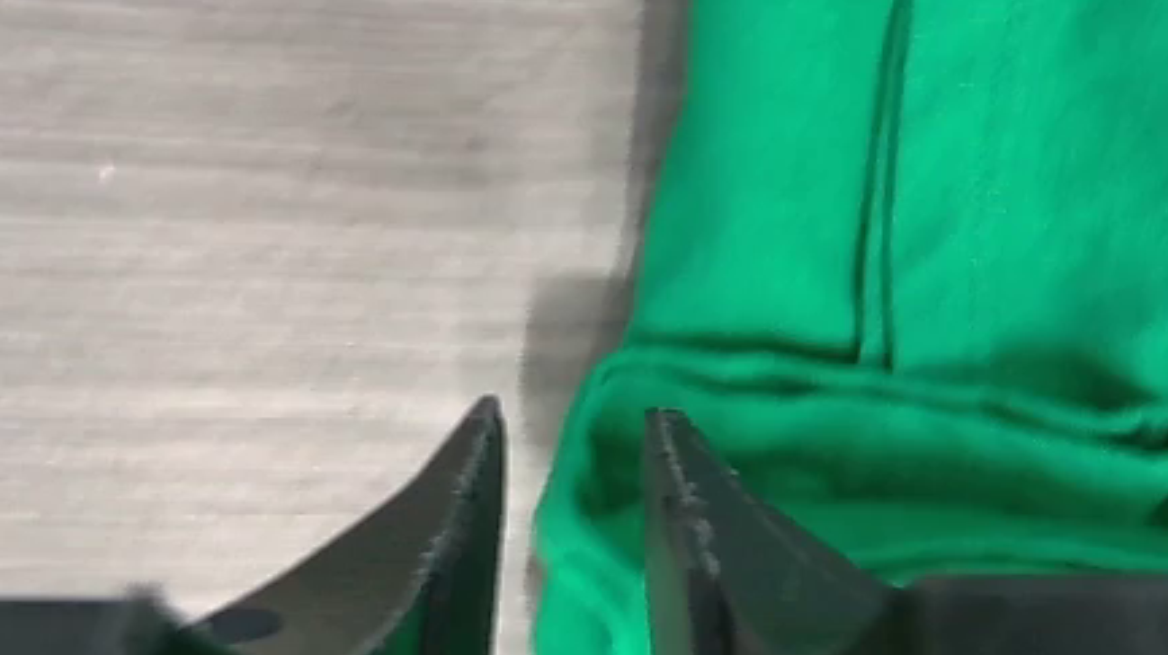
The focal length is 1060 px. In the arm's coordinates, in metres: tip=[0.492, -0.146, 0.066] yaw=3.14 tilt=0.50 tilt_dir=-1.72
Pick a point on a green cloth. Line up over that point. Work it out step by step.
Green cloth: at (1053, 254)
Going straight down, the gripper lands at: (561, 296)
Gap right in the picture: about 0.088 m
Gap up in the picture: about 0.008 m
Picture right, in the arm's axes = (cos(yaw), sin(yaw)) = (cos(3.14), sin(3.14)) = (-1.000, 0.002)
Picture up, in the arm's axes = (-sin(yaw), cos(yaw)) = (-0.002, -1.000)
Move = gap right * picture right + gap up * picture up = 0.088 * (-1.000, 0.002) + 0.008 * (-0.002, -1.000) = (-0.088, -0.008) m
Goal = tip + move = (0.492, -0.146) + (-0.088, -0.008) = (0.404, -0.154) m
Length of the move = sqrt((-0.088)^2 + (-0.008)^2) = 0.088 m
Lined up before the move (within 0.02 m)? 0.088 >= 0.02, so no
